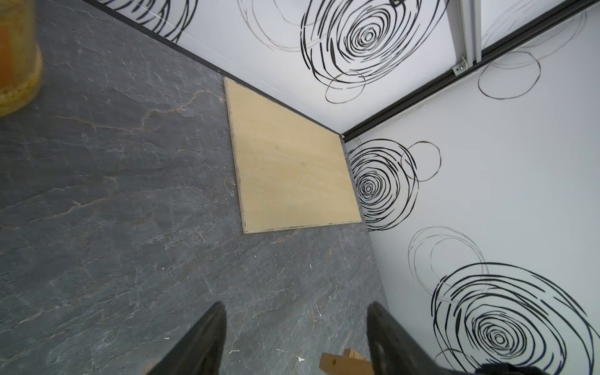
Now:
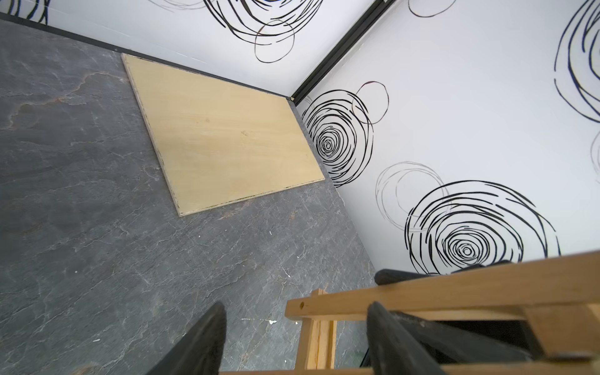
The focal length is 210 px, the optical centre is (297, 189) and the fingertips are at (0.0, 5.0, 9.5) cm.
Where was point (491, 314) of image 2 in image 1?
out of view
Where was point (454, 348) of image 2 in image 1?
out of view
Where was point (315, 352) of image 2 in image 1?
out of view
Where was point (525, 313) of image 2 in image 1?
out of view
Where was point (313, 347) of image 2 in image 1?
out of view
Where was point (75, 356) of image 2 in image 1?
[150, 349]
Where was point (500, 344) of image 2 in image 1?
out of view
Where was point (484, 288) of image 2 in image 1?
out of view
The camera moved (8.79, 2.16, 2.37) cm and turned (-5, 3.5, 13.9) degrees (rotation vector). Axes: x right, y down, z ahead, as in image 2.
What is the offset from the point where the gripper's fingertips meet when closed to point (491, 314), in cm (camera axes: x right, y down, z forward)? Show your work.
In image 1: out of view, so can't triangulate
Depth by eye ~ 10.3 cm
Right of the camera ~ 9.5 cm
Down from the camera ~ 5.7 cm
Offset = (right, down, depth) - fingertips = (9.5, 5.7, 10.3) - (0.0, 5.0, 9.5) = (9.5, 0.7, 0.8) cm
If I closed now, would that point be between the fingertips? no
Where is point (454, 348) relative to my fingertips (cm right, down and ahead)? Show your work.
In image 1: out of view, so can't triangulate
Depth by eye ~ 11.7 cm
Right of the camera ~ 8.8 cm
Down from the camera ~ 8.3 cm
Offset = (right, down, depth) - fingertips = (8.8, 8.3, 11.7) - (0.0, 5.0, 9.5) = (8.8, 3.3, 2.2) cm
If I closed now, would that point be between the fingertips? no
